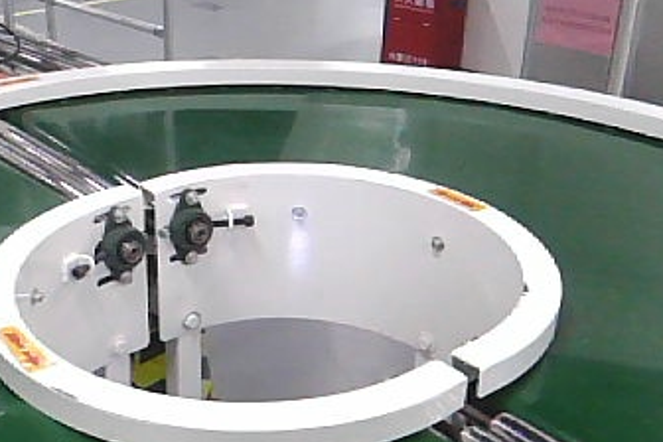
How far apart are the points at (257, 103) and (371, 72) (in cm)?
22.1
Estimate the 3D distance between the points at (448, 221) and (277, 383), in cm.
121.9
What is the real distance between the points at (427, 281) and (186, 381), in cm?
38.4
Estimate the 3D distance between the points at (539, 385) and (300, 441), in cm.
27.7
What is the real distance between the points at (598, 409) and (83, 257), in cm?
62.0
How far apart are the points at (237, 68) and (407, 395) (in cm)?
108.6
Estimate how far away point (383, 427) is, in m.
0.826
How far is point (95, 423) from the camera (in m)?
0.840
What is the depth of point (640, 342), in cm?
101.8
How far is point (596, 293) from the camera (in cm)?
110.6
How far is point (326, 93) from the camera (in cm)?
179.4
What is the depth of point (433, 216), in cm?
124.5
